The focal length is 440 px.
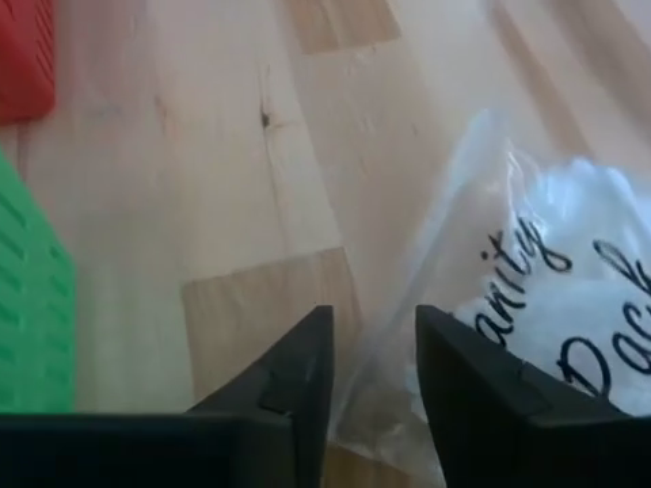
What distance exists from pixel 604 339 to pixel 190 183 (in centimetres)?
11.7

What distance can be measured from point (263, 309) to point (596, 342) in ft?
0.262

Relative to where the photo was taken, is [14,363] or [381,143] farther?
[381,143]

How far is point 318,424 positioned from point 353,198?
0.238ft

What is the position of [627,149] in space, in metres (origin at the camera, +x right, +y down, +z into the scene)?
(0.099, -0.031, 0.139)

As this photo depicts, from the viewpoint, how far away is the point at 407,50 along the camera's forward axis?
15.6cm

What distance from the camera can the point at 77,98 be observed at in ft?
0.483

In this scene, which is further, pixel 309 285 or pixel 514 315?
pixel 309 285

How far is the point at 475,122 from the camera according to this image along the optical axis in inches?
5.66

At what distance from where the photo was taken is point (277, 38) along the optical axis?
15.9cm

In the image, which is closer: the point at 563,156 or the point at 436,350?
the point at 436,350

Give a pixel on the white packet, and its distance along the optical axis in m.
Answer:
(609, 312), 0.098 m

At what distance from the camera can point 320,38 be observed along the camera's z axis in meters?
0.159

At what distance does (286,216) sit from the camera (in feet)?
0.425

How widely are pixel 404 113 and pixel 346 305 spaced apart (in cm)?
6.9

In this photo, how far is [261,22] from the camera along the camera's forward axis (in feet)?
0.532

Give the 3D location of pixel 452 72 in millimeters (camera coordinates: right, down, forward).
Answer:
(44, -60, 153)

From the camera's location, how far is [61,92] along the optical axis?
14.8 cm

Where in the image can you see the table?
[229,176]
